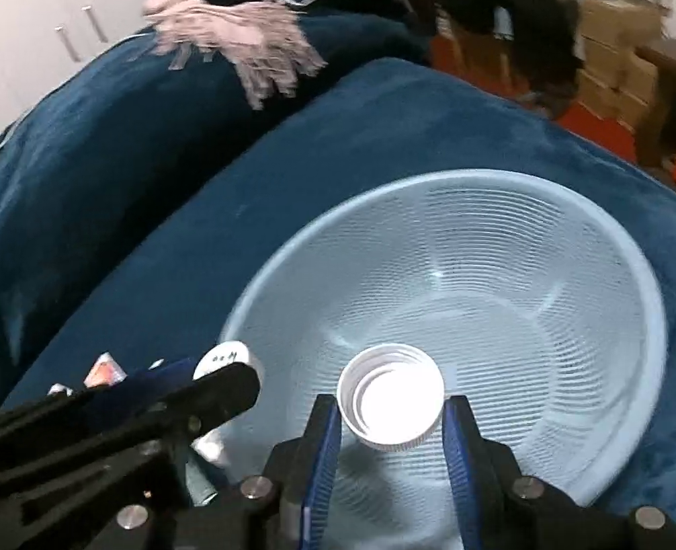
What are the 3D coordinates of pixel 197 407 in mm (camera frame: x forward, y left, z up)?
(134, 50, -45)

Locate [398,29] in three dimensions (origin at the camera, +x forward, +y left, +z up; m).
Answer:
(0.807, -0.117, 0.552)

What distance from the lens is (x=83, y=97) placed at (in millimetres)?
559

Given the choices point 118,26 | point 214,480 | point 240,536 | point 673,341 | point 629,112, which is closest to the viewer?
point 240,536

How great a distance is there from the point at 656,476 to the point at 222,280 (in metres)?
0.451

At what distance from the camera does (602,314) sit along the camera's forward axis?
21.1cm

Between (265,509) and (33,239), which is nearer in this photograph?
(265,509)

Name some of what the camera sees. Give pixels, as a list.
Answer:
- cap [391, 396]

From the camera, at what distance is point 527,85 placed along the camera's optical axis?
149.3 cm

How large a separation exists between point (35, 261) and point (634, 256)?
2.371ft

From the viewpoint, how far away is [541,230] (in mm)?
257

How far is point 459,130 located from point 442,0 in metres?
1.317

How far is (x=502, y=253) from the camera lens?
28.7 centimetres

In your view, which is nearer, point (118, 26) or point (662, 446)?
point (662, 446)

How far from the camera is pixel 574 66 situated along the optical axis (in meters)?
1.425

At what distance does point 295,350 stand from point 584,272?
0.674 feet

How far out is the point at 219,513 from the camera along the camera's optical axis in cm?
7.0

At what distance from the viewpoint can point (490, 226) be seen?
287 millimetres
